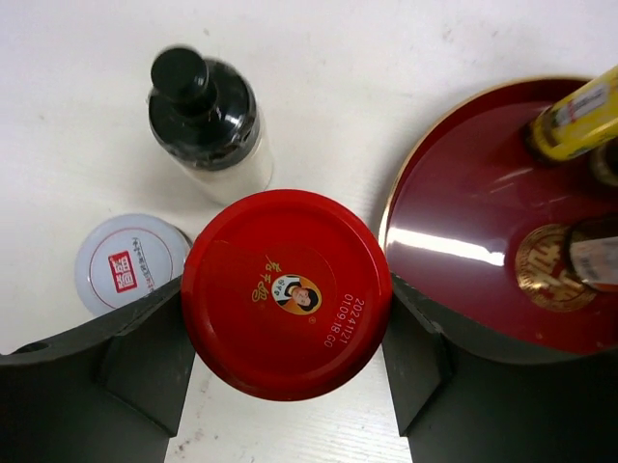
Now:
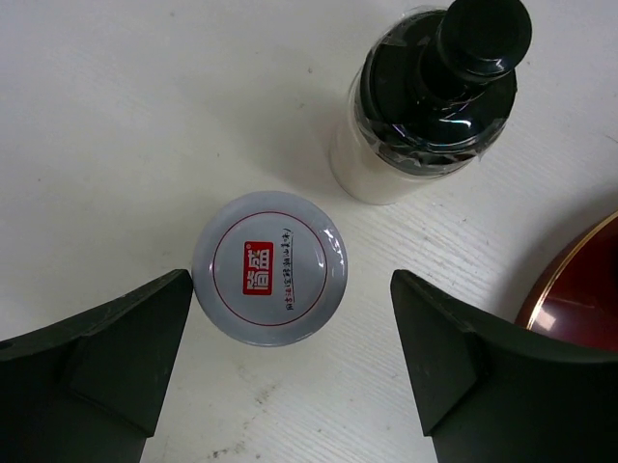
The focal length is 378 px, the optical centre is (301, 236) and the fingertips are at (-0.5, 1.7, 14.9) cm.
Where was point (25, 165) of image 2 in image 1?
out of view
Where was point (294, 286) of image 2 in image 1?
[151, 275]
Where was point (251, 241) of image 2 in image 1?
[112, 255]
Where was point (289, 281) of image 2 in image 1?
[147, 272]
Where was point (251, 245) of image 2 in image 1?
[113, 257]
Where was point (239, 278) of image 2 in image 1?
[112, 282]
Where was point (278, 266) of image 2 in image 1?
[136, 265]
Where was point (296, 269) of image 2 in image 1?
[150, 263]
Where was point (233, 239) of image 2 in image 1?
[99, 257]
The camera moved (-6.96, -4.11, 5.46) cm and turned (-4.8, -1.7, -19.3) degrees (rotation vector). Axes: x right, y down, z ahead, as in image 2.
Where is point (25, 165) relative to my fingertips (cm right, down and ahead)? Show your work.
In image 1: out of view, so can't triangulate
Estimated depth ~ 24.0 cm
Right of the camera ~ -17.8 cm
Down from the camera ~ -4.6 cm
Offset = (right, down, depth) - fingertips = (-17.8, -4.6, 24.0) - (-0.5, 1.7, 14.9) = (-17.3, -6.3, 9.1) cm
Is that point where the fingertips would close? no
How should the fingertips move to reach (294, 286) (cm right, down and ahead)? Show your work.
In image 1: (151, 275)
Lens distortion: small
With the camera's turn undone = (151, 275) rotated by (4.8, 1.7, 19.3) degrees = (164, 194)
Shift in x = 164 - 294 = -130 px
Pixels from centre = 164 - 301 = -137 px
Depth = (focal length * move right - pixels from centre * move ahead) / shift = (378 * (-6.96) - (-137) * 5.46) / (-130) = (-2630.88 - (-748.02)) / (-130) = -1882.86 / (-130) = 14.5 cm
Right of the camera = (x - centre x) * depth / focal length = (294 - 301) * 14.5 / 378 = -0.3 cm
Down from the camera = (y - centre y) * depth / focal length = (286 - 236) * 14.5 / 378 = 1.9 cm
Offset = (right, down, depth) - fingertips = (-0.3, 1.9, 14.5) - (-0.5, 1.7, 14.9) = (0.2, 0.2, -0.4) cm
Is that point where the fingertips would close? yes
